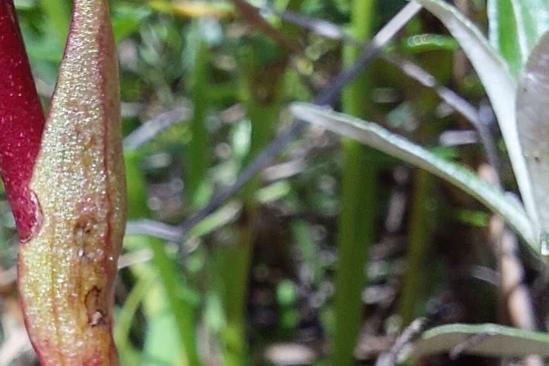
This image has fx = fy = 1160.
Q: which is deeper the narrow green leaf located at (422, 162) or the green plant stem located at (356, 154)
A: the green plant stem
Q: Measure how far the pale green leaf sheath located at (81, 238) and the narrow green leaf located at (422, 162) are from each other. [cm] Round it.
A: 3 centimetres
